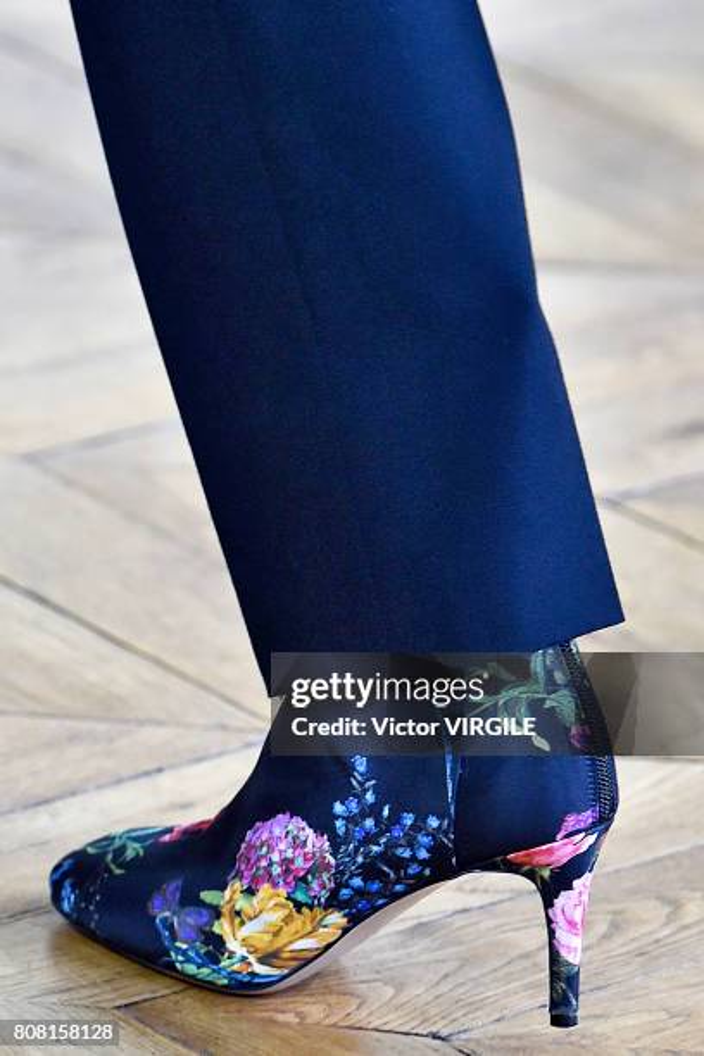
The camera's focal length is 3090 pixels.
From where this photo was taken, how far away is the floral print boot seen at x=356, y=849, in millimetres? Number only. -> 1260
